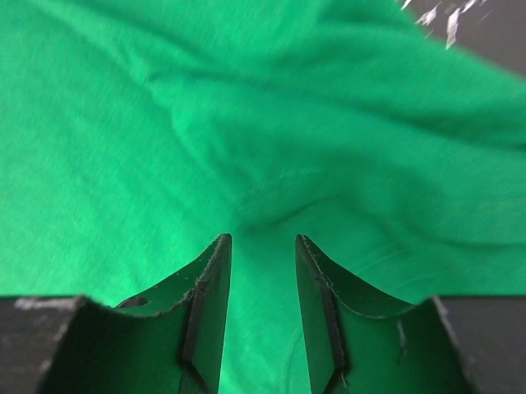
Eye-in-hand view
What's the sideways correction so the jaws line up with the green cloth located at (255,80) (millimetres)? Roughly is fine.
3 left
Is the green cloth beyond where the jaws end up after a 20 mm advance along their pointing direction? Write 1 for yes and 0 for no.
1
